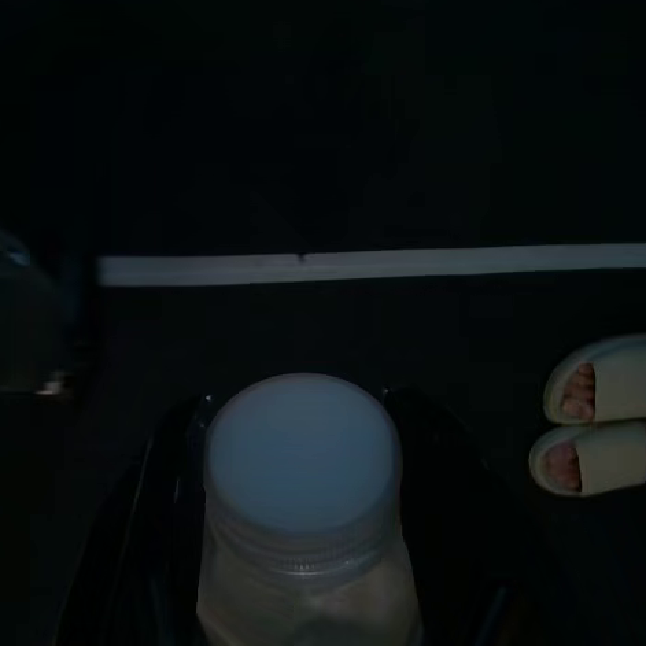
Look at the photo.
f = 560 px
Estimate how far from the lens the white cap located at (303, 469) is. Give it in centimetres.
Somewhere near 8.1 cm.
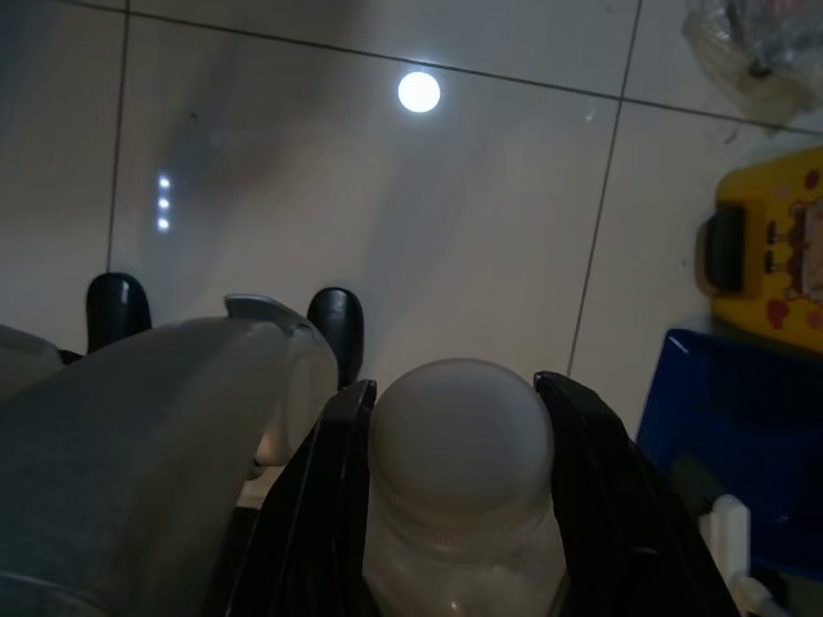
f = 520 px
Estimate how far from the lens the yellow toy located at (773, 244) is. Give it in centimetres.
Somewhere near 51.9 cm.
